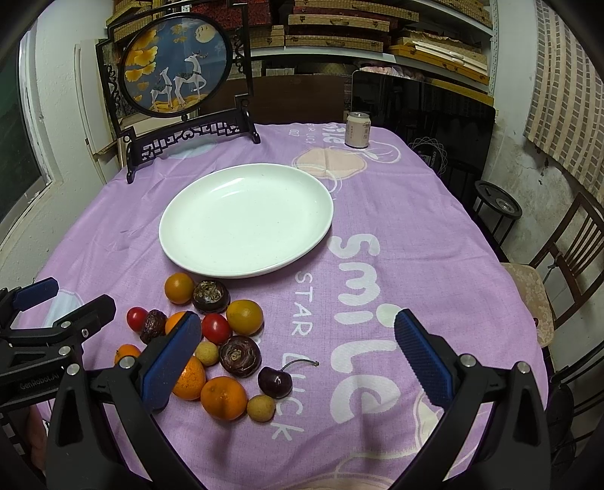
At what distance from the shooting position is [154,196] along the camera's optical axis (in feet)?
1.335

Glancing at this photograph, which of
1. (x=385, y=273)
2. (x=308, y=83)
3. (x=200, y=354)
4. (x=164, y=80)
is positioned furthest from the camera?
(x=308, y=83)

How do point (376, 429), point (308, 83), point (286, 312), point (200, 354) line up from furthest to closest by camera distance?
point (308, 83) → point (286, 312) → point (200, 354) → point (376, 429)

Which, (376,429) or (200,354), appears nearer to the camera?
(376,429)

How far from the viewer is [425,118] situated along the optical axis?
40.19 inches

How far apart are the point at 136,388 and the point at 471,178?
173.6 cm

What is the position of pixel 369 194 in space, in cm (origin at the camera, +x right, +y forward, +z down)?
(12.3, 39.3, -9.2)

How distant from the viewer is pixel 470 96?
35.01 inches

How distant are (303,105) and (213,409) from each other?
1.314 meters

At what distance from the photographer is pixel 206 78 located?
0.458 m

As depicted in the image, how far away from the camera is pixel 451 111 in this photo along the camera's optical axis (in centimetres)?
95.9

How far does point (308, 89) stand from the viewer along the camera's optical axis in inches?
40.90

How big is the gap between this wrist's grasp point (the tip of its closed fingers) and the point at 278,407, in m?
0.116

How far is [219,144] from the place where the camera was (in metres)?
0.606

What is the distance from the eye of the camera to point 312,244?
265 mm

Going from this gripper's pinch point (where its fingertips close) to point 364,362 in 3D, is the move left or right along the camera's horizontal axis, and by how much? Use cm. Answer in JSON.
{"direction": "right", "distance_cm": 6.2}

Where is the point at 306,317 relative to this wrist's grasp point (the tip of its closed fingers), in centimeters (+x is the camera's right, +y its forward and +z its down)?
(0.6, 10.8, 3.8)

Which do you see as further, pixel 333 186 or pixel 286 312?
pixel 333 186

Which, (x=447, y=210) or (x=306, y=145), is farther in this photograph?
(x=306, y=145)

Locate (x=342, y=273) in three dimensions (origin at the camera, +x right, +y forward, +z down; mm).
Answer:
(52, 276, 33)

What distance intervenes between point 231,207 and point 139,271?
0.584 ft

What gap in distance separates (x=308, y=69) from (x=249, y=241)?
1221mm

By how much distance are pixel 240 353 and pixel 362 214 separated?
268 millimetres

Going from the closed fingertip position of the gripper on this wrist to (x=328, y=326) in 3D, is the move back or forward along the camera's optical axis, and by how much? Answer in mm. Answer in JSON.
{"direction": "forward", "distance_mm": 99}

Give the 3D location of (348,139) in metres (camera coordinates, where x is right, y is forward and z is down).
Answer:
(0.128, 0.556, -0.281)

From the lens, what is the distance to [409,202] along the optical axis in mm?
373

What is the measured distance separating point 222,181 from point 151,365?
381 millimetres
